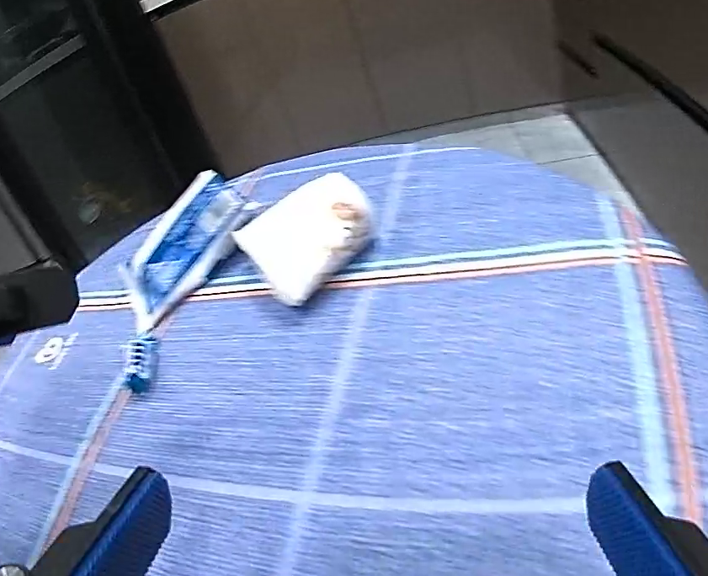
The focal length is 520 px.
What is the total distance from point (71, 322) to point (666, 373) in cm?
44.8

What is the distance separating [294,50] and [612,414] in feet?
5.349

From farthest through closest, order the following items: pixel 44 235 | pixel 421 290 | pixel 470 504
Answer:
pixel 44 235 > pixel 421 290 > pixel 470 504

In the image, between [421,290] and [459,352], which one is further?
[421,290]

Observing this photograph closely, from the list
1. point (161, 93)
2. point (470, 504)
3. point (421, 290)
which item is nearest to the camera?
point (470, 504)

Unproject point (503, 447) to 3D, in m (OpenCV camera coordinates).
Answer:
(0.064, 0.068, 0.209)

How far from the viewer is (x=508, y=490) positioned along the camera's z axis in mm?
193

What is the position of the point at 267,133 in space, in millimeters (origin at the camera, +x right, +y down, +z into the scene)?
(-311, -551, 1775)

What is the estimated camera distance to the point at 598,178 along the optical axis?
1.303 meters

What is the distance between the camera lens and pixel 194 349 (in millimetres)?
331

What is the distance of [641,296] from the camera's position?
24.4 cm

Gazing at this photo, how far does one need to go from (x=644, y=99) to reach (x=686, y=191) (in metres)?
0.234

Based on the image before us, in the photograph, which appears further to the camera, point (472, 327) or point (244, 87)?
point (244, 87)

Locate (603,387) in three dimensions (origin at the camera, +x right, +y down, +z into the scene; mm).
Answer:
(113, 44, 213)

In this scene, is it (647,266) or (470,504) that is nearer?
(470,504)

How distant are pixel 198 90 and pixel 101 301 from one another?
4.827ft

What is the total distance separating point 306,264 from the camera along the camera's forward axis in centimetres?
30.7

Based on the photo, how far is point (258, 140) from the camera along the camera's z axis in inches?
70.56

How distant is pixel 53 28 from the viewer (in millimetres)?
1412

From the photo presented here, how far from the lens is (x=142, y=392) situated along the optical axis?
31.4 cm

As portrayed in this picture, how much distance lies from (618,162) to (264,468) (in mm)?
1314

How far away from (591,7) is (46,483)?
1391mm

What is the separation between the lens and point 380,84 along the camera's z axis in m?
1.632
